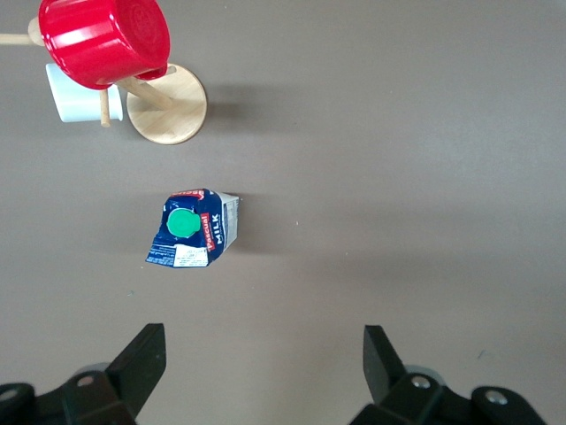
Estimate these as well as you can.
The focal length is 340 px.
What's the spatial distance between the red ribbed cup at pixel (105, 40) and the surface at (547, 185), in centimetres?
About 66.1 cm.
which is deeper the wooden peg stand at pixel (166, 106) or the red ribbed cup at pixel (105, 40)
The more distant is the wooden peg stand.
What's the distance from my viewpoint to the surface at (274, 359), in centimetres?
I'd say 60.7 cm.
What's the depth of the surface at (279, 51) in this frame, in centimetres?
It's about 54.3 cm away.
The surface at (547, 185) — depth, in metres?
The surface at (547, 185) sits about 0.570 m away.
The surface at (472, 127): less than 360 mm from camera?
No.
